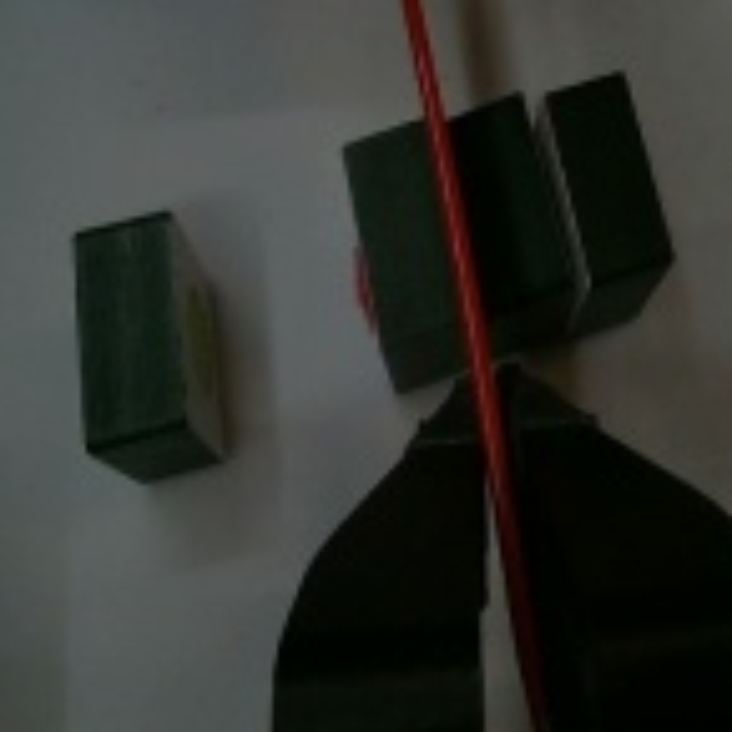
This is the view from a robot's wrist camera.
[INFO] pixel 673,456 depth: 17.8 cm
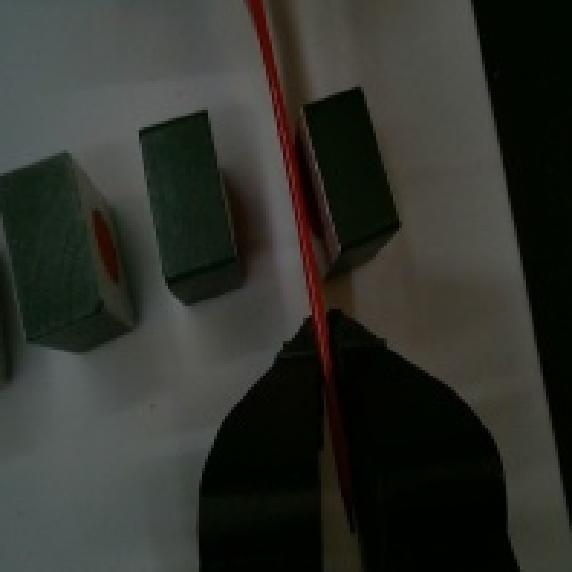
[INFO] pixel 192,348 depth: 15.4 cm
